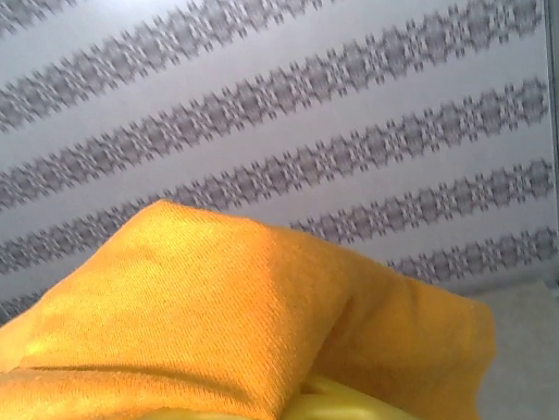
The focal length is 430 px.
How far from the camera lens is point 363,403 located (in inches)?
2.84

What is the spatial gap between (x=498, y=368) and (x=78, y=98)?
0.821m

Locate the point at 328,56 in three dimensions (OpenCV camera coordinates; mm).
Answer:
(76, -236, 666)

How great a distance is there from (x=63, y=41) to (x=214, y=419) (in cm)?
77.5

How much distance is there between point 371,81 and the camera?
0.676 m

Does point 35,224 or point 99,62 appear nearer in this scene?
point 99,62

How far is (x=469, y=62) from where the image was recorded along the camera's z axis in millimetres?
649

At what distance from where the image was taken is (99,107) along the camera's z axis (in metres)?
0.738

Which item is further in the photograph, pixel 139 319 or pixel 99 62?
pixel 99 62

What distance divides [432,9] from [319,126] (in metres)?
0.233

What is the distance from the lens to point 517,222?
2.481 feet

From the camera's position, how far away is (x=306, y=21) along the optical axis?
2.126ft

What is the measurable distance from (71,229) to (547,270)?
928 mm

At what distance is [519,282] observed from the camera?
2.650 ft

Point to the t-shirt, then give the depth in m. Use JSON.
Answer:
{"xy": [183, 311], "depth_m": 0.081}

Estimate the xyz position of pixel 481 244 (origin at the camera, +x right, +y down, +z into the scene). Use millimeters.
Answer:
(368, 63, 784)

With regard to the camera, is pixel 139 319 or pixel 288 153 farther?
pixel 288 153

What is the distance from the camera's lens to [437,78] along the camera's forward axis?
66.5 cm
